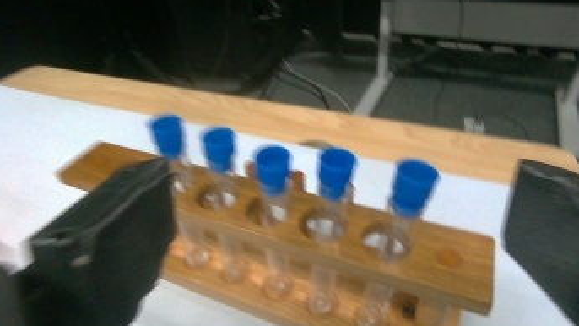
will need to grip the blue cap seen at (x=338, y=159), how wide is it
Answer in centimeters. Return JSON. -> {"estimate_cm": 1.3}
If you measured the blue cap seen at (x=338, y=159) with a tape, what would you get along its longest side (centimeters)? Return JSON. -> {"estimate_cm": 2.3}
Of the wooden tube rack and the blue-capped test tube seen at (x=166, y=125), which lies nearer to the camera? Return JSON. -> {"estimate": "wooden tube rack"}
